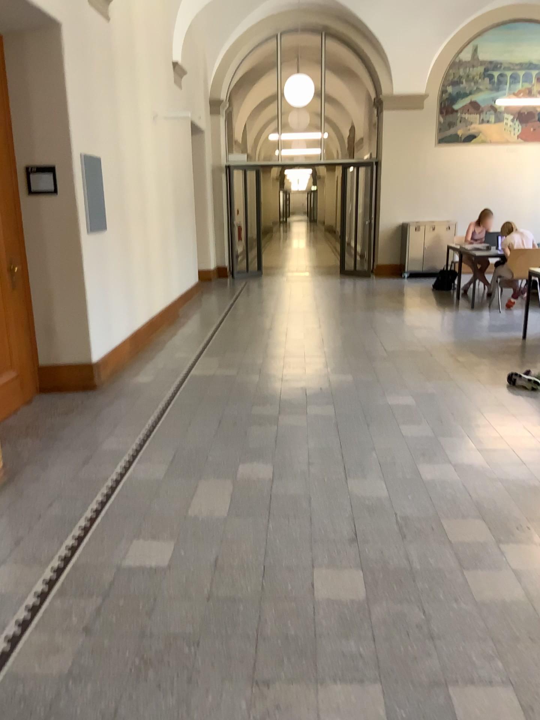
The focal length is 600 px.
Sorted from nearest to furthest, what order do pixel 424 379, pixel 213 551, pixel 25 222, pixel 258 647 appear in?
1. pixel 258 647
2. pixel 213 551
3. pixel 25 222
4. pixel 424 379

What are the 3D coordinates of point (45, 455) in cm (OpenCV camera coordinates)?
(-135, 62, 360)

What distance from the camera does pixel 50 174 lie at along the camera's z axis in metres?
4.45

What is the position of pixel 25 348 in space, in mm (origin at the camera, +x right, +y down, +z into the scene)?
(-1824, -25, 4488)

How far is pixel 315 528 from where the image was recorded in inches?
108

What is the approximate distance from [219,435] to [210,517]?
1.04 meters

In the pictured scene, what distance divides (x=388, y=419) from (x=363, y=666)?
228 centimetres

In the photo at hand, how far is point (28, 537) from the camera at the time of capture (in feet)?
8.94

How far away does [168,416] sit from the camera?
4.22m

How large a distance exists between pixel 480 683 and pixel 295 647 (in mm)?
592

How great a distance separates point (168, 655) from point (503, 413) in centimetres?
297

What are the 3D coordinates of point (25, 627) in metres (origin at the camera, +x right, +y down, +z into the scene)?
(-0.87, 0.98, 2.13)

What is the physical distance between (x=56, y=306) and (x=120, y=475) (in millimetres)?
1900

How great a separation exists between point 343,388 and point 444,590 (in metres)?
2.51

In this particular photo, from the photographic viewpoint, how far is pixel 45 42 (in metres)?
4.20

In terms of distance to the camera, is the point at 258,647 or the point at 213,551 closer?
the point at 258,647

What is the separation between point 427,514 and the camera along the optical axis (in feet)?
9.35

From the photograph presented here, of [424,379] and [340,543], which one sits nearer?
[340,543]

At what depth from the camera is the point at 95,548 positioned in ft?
8.57

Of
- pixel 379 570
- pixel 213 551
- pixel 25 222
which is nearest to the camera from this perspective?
pixel 379 570

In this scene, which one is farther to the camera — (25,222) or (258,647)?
(25,222)

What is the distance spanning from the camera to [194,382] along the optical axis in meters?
4.92

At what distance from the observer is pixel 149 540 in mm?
2674
